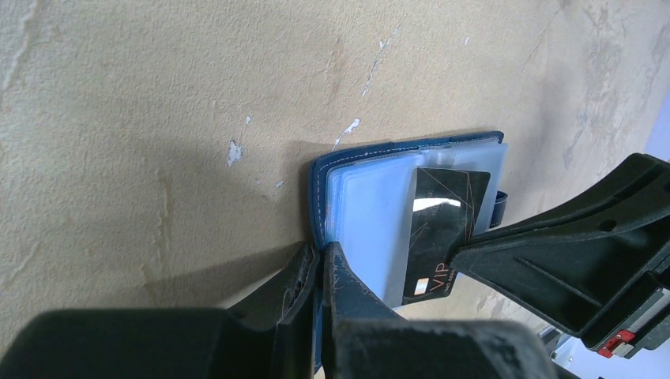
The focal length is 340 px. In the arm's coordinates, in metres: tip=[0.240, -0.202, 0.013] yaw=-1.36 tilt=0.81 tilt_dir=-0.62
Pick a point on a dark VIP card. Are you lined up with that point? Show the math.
Dark VIP card: pixel (449, 189)
Where the gripper would land if lowered straight down: (312, 244)
Gap right in the picture: about 0.080 m
Gap up in the picture: about 0.014 m
Picture right, in the arm's axes = (cos(yaw), sin(yaw)) = (cos(-1.36), sin(-1.36)) = (0.209, -0.978)
Picture up, in the arm's axes = (-sin(yaw), cos(yaw)) = (0.978, 0.209)
Move = gap right * picture right + gap up * picture up = 0.080 * (0.209, -0.978) + 0.014 * (0.978, 0.209) = (0.030, -0.075) m
Target = tip + move = (0.240, -0.202) + (0.030, -0.075) = (0.270, -0.277) m
Length of the move = sqrt(0.030^2 + (-0.075)^2) = 0.081 m
Lined up (within 0.02 m)? 0.081 >= 0.02, so no
